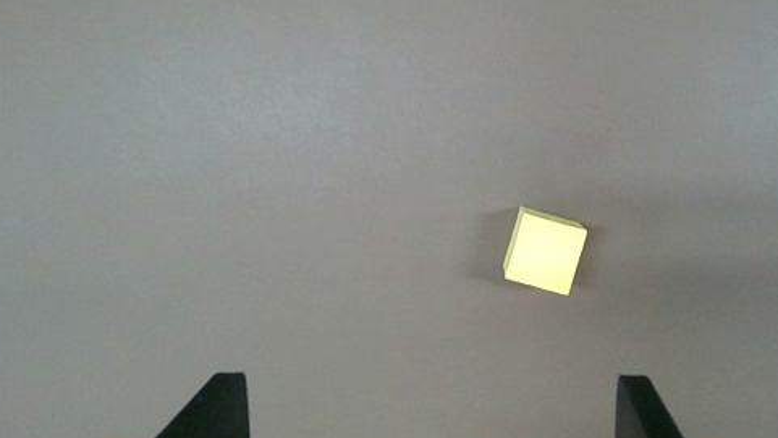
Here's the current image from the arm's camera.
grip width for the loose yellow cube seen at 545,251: 6.6 cm
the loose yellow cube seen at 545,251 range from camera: 56.9 cm
